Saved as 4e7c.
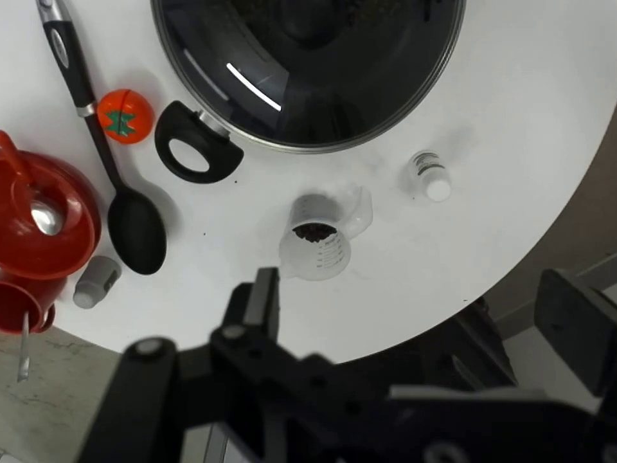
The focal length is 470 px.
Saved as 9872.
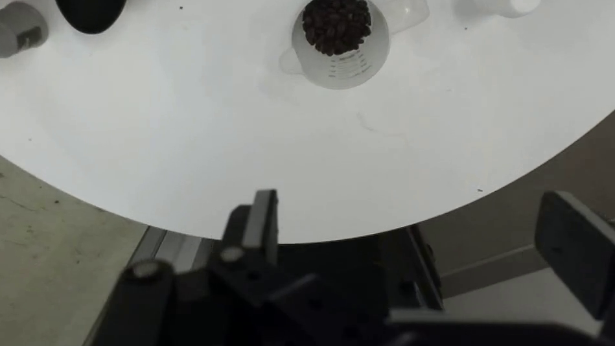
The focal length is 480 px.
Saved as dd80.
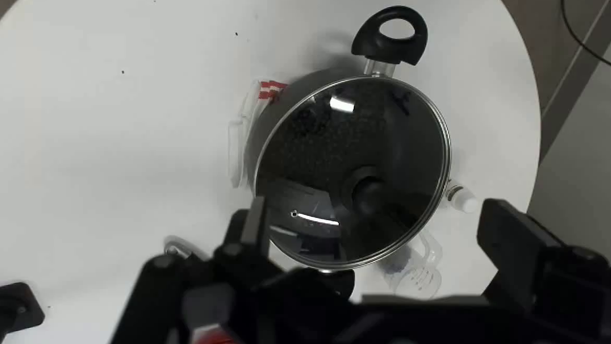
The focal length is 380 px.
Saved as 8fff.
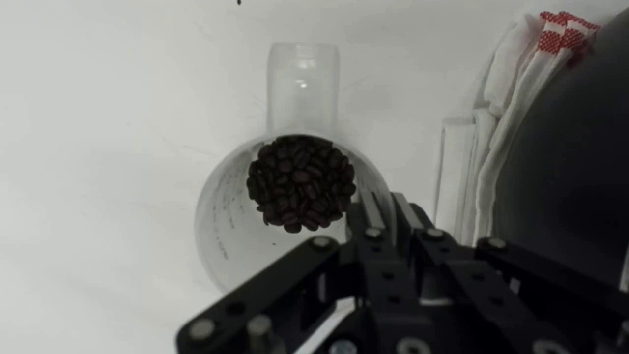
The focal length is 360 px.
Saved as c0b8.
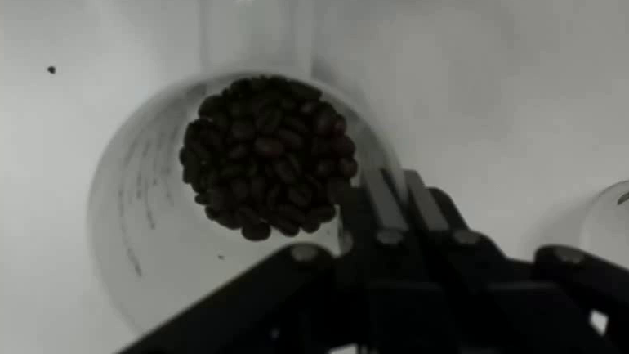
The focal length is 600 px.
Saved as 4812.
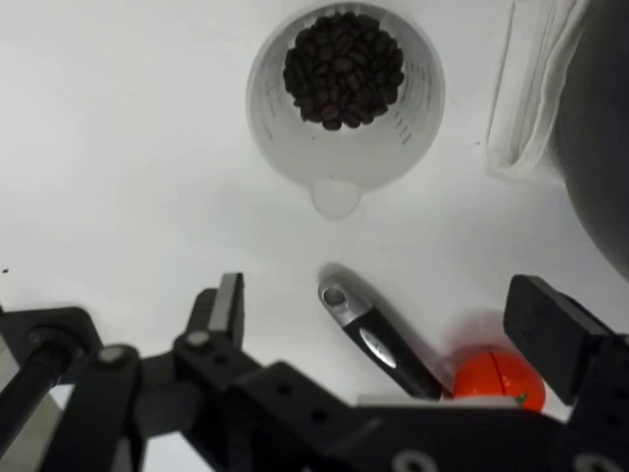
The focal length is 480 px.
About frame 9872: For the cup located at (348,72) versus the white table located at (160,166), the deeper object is the white table.
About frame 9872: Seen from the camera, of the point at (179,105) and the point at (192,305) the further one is the point at (179,105).
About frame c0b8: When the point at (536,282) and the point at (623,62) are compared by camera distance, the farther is the point at (623,62).
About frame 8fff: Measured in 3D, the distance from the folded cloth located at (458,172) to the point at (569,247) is 9.3cm.
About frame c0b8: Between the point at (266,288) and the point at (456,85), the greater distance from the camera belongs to the point at (456,85).
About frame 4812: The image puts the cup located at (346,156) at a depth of 29.8cm.
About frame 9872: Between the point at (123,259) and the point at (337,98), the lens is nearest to the point at (337,98).
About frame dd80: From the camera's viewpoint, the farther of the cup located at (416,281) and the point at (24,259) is the cup located at (416,281).
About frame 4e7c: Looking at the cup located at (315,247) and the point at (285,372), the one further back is the cup located at (315,247).
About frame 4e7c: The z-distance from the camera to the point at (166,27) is 39.2cm.
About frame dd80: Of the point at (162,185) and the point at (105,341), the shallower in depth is the point at (162,185).
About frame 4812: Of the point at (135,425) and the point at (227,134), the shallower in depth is the point at (135,425).
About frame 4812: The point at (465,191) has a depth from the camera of 30.4cm.
